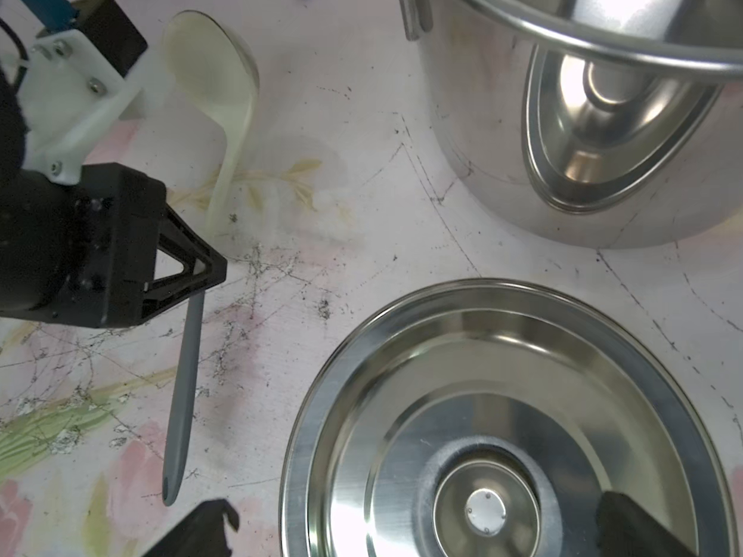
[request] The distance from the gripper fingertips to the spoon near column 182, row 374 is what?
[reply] 23.9 centimeters.
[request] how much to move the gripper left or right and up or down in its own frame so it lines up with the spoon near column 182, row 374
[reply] Left: 15.8 centimeters, down: 8.4 centimeters.
